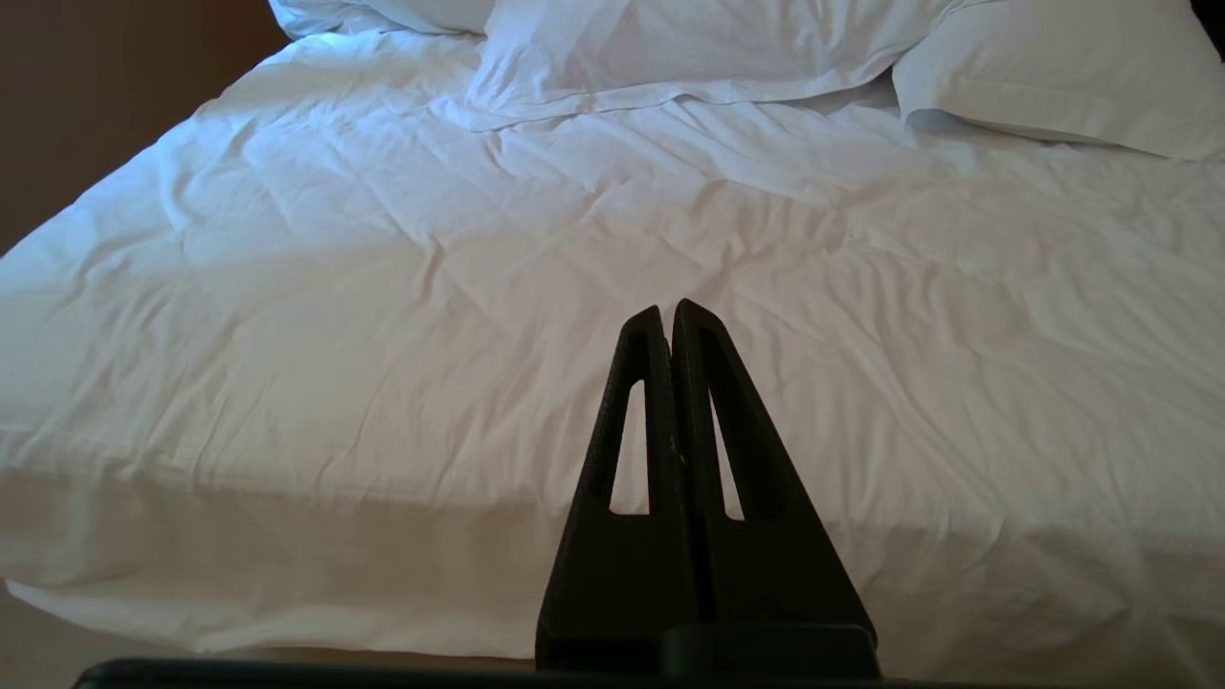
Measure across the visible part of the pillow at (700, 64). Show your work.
True size ≈ 62.2 cm
Edge pixels: (480, 64), (889, 64)
Size in the image = 889 − 480 = 409 px
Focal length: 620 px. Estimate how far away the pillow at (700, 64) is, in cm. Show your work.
Distance = focal length × true size / size in the image = 620 × 62.2 / 409 = 94.3 cm
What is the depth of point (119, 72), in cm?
170.7
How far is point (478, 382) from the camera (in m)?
0.549
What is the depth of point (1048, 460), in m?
0.477
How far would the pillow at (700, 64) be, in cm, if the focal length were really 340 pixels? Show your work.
Distance = focal length × true size / size in the image = 340 × 62.2 / 409 = 51.7 cm
